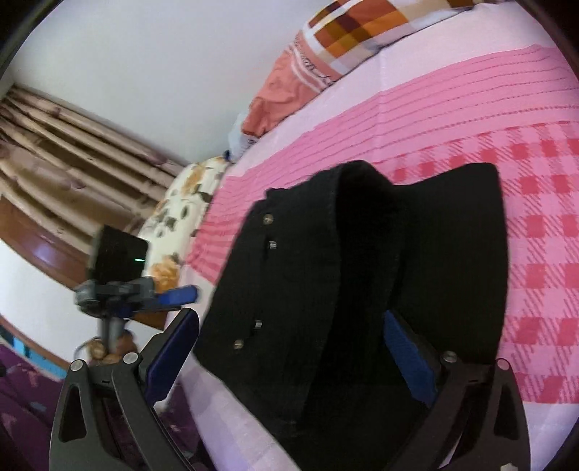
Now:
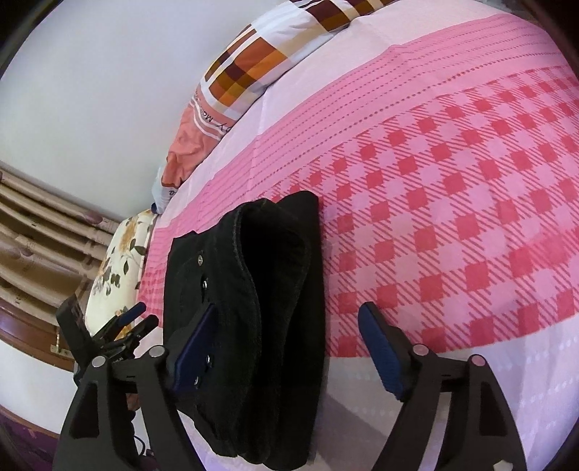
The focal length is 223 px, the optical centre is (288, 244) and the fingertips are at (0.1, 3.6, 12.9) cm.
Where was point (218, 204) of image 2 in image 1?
[322, 158]
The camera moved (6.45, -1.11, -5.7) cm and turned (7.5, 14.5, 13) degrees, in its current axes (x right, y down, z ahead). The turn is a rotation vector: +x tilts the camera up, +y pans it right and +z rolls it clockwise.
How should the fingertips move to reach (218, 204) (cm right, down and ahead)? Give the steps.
In image 1: (322, 158)
Lens distortion: too large to triangulate
Estimated depth ≈ 33.5 cm
Right of the camera ≈ -11.1 cm
Down from the camera ≈ -6.3 cm
Offset = (right, down, depth) − fingertips = (-11.1, -6.3, 33.5) − (0.1, 3.6, 12.9) = (-11.2, -9.9, 20.6) cm
Would the fingertips close on that exact spot? no
